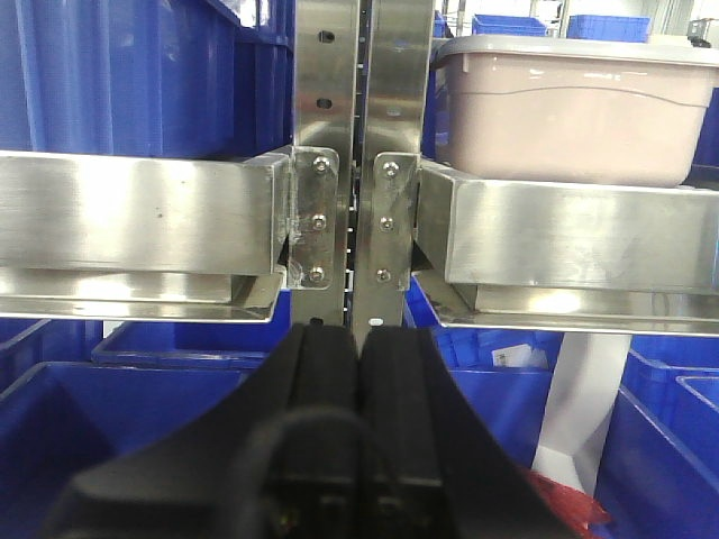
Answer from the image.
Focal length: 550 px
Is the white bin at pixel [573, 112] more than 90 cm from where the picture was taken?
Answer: no
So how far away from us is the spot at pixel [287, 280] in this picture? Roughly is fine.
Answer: In camera coordinates, the spot at pixel [287, 280] has a depth of 45 cm.
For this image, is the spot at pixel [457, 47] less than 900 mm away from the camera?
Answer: yes
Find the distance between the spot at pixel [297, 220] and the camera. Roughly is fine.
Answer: In camera coordinates, the spot at pixel [297, 220] has a depth of 44 cm.
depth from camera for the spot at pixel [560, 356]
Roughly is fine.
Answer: Relative to the camera, the spot at pixel [560, 356] sits at a depth of 92 cm.
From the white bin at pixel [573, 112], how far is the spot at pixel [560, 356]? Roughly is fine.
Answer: The real-world distance between the white bin at pixel [573, 112] and the spot at pixel [560, 356] is approximately 54 cm.
